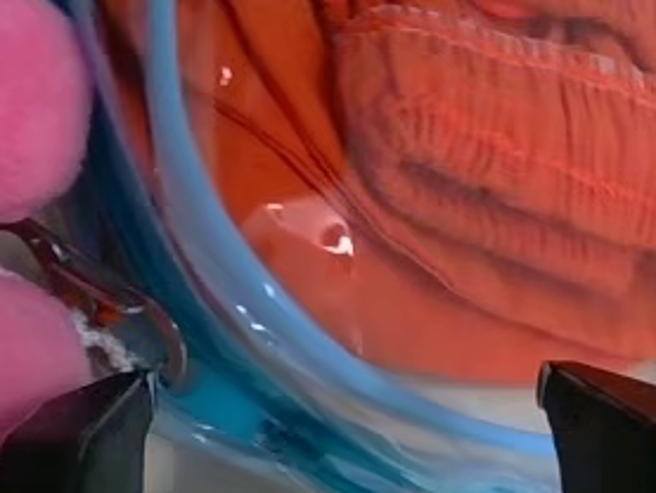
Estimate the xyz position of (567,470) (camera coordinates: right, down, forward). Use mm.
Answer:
(25, 23, 96)

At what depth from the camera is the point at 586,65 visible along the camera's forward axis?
0.500 feet

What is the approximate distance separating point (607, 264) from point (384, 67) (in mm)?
52

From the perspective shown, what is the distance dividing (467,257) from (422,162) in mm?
17

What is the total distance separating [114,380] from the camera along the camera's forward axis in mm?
101

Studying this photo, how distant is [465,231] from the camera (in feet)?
0.470

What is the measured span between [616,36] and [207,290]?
0.084 metres

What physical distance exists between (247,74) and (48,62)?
2.9 cm

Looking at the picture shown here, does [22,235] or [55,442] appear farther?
[22,235]

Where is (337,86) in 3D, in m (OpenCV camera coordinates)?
(0.001, -0.022, 0.134)

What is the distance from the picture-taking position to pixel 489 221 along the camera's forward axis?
144 mm

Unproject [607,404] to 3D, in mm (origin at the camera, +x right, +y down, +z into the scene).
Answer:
(25, 14, 84)

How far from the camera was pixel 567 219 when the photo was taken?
0.492 feet

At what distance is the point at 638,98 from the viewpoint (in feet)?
0.516

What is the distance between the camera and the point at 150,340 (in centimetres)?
12.5

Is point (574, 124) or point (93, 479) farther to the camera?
point (574, 124)

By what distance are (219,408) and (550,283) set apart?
58 millimetres

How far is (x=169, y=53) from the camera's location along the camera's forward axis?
0.120 meters

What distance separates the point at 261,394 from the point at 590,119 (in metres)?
0.069

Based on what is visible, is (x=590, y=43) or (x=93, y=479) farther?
(x=590, y=43)

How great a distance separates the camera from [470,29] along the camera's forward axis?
5.64 inches
